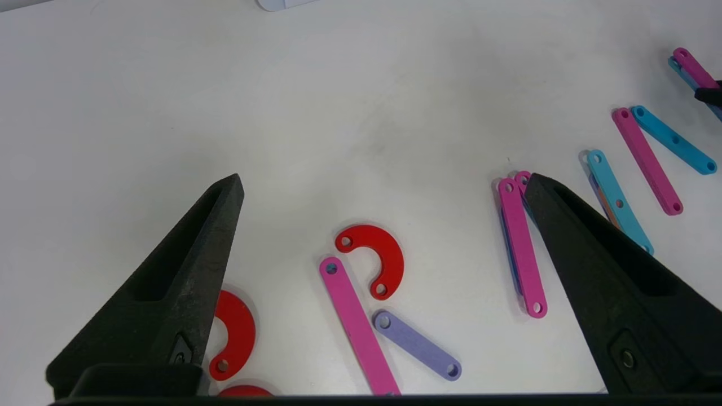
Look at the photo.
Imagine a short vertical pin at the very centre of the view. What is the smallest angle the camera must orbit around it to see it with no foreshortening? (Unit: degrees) 74 deg.
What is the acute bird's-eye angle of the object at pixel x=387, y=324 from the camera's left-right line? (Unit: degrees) 34 deg.
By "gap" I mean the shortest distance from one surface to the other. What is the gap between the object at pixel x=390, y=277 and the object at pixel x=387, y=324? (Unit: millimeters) 11 millimetres.
